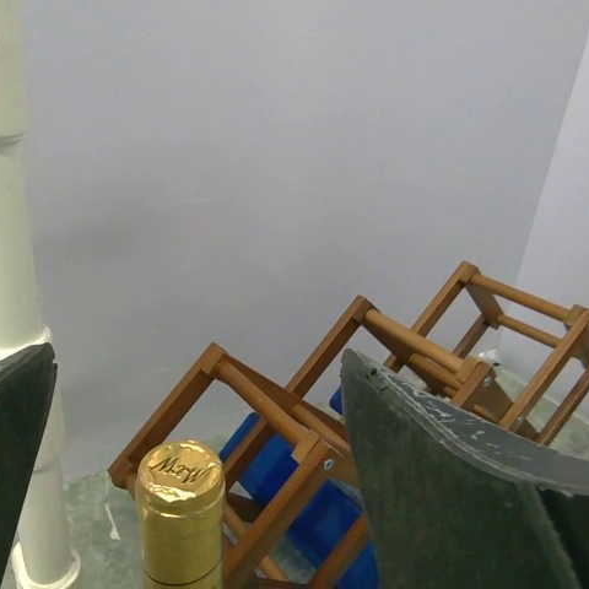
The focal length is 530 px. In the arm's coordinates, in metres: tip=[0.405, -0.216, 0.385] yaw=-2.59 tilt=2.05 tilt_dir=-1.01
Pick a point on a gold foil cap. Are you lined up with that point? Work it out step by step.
Gold foil cap: pixel (182, 490)
Where the gripper would land, going straight down: (197, 477)
Offset right in the picture ≈ -0.005 m
Offset up in the picture ≈ -0.005 m
Picture right, in the arm's axes = (cos(yaw), sin(yaw)) = (cos(-2.59), sin(-2.59)) = (-0.852, -0.524)
Picture up, in the arm's axes = (-sin(yaw), cos(yaw)) = (0.524, -0.852)
Move = offset right * picture right + offset up * picture up = -0.005 * (-0.852, -0.524) + (-0.005) * (0.524, -0.852) = (0.002, 0.007) m
Goal = tip + move = (0.405, -0.216) + (0.002, 0.007) = (0.407, -0.209) m
Length of the move = sqrt(0.002^2 + 0.007^2) = 0.007 m
Lined up (within 0.02 m)? 0.007 < 0.02, so yes
